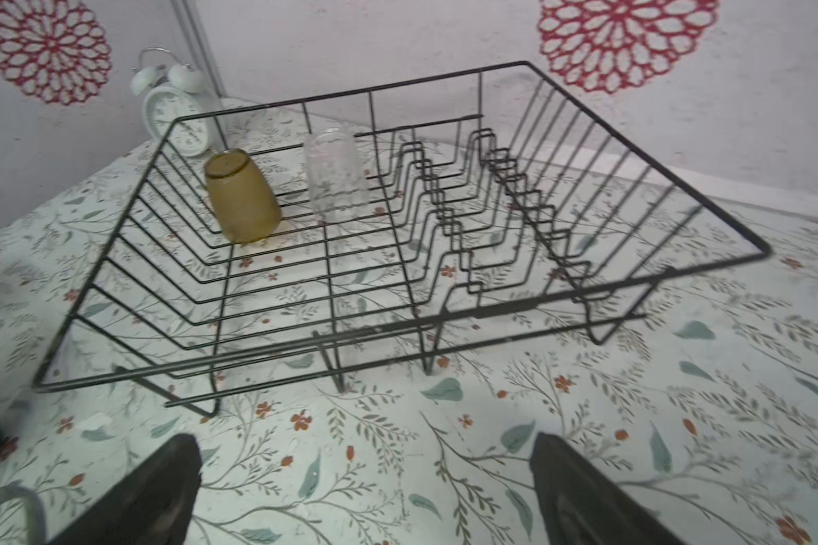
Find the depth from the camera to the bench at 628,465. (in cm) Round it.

Approx. 25 centimetres

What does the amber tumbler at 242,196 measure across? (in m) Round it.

Approx. 0.07 metres

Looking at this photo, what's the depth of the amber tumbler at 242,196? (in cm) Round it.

Approx. 38 centimetres

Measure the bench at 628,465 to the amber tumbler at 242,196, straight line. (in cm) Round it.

Approx. 40 centimetres

